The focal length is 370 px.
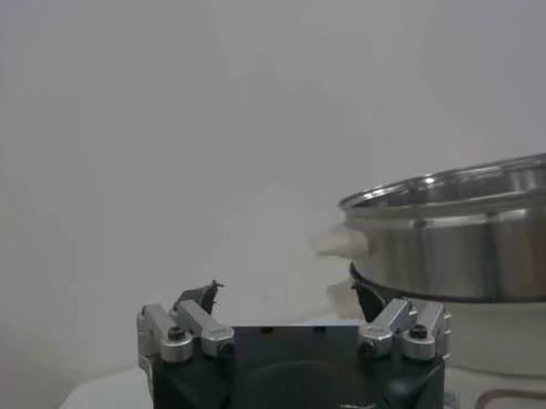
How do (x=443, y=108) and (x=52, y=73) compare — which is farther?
(x=443, y=108)

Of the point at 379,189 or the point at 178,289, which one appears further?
the point at 178,289

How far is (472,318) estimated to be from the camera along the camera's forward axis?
0.259 metres

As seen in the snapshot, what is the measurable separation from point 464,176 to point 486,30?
0.360 meters

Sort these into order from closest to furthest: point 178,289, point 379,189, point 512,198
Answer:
point 512,198 → point 379,189 → point 178,289

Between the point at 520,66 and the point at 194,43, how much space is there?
1.949 feet

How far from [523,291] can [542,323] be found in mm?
26

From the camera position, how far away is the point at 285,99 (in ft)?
1.863

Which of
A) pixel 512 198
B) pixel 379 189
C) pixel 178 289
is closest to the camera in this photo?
pixel 512 198

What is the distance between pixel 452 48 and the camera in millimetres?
642

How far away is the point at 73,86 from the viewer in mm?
503

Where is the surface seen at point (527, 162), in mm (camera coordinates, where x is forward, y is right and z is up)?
(437, 301, 49)

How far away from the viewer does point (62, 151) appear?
0.510m

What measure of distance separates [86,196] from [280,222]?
29.3cm

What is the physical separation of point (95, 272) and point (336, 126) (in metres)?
0.436

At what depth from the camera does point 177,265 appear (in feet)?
1.840

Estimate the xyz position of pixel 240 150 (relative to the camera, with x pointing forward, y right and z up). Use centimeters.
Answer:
(56.2, -5.0, 8.2)

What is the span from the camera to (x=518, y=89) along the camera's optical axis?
2.260 feet

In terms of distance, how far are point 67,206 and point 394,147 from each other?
0.526 m

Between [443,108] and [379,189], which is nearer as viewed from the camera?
[379,189]

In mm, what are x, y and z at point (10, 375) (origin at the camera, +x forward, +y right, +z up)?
(530, -392, -254)

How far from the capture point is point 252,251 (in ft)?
1.916

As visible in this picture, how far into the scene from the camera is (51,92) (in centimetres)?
49.8
